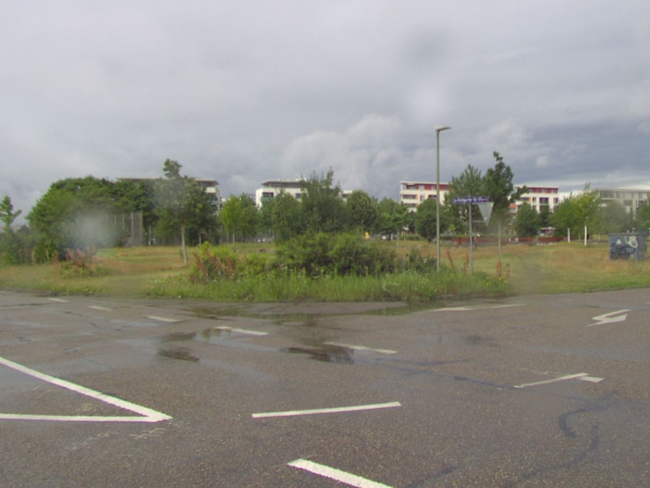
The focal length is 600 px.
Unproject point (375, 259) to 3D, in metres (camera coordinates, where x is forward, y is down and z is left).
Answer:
(19.55, 0.48, -1.68)

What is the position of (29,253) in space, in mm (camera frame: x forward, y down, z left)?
(34595, 474, 16104)

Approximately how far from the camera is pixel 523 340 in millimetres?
9674

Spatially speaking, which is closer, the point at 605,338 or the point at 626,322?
the point at 605,338

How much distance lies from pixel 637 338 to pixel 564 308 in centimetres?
521

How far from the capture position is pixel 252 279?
18632mm

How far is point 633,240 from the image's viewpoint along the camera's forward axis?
3102 centimetres

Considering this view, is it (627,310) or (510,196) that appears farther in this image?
(510,196)

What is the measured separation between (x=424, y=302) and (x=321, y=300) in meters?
3.02

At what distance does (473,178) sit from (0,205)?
40821 mm

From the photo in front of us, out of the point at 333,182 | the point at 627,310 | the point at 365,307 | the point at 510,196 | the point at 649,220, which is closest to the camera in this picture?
the point at 627,310

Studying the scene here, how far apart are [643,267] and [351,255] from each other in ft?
55.5

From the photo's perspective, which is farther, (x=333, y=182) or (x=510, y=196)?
(x=510, y=196)

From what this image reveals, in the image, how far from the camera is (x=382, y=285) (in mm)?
18054

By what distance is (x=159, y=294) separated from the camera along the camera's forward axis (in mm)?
19038

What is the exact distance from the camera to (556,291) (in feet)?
64.4

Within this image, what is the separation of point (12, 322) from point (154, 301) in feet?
17.0

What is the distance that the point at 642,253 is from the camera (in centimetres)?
3150

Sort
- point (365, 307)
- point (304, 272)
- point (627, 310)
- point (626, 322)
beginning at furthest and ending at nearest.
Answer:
1. point (304, 272)
2. point (365, 307)
3. point (627, 310)
4. point (626, 322)

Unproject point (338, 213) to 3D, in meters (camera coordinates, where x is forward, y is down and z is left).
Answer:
(23.00, -1.14, -0.55)

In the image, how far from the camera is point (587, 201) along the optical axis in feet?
196

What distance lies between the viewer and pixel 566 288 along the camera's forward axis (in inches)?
809

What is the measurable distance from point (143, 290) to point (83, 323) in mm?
7381
